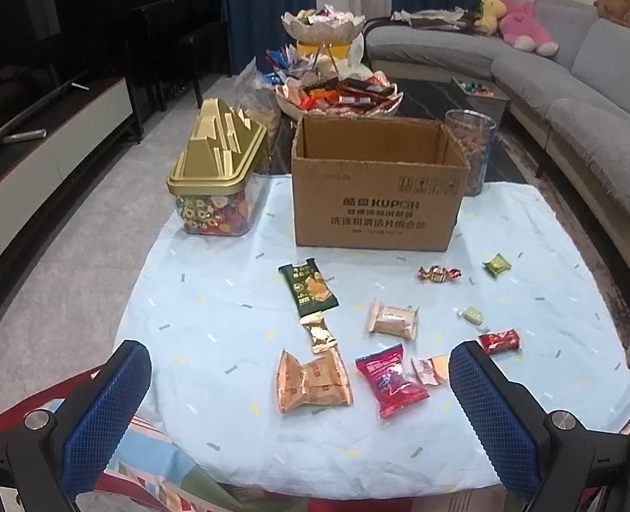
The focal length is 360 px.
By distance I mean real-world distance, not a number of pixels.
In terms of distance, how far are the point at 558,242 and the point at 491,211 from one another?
0.457 feet

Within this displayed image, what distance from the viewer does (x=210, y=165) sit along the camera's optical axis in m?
0.493

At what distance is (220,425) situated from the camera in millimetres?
347

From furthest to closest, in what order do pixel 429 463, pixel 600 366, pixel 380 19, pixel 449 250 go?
pixel 380 19
pixel 449 250
pixel 600 366
pixel 429 463

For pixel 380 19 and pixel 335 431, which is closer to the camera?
pixel 335 431

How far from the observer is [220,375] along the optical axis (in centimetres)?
39.1

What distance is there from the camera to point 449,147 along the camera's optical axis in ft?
1.673

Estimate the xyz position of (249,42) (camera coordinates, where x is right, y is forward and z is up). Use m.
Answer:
(-0.488, 2.396, 1.614)

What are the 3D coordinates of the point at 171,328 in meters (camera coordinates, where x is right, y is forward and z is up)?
(-0.184, 0.437, -0.095)

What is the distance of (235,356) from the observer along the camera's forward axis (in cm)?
41.1

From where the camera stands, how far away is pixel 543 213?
0.595m

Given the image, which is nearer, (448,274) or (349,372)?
(349,372)

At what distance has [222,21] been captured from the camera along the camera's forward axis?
228.6 cm

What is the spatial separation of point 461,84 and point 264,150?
1721mm

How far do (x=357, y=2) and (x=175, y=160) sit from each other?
1790 mm

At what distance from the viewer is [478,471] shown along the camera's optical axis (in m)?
0.298

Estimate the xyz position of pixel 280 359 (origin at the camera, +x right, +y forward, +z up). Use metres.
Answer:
(-0.040, 0.409, -0.120)

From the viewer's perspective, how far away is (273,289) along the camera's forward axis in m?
0.487

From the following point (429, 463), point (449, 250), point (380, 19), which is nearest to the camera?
point (429, 463)

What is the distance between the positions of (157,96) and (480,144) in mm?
2106

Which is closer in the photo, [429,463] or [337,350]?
[429,463]

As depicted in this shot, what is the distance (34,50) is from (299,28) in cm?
146.6
